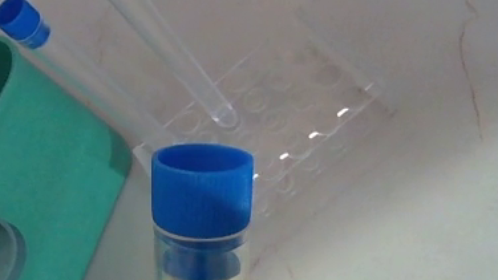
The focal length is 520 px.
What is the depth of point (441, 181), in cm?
27.0
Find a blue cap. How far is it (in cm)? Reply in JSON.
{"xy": [17, 17], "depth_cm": 20.0}
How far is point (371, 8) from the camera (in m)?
0.328
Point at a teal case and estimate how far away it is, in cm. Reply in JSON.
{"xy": [68, 158], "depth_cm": 29.5}
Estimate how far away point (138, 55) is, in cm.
39.4
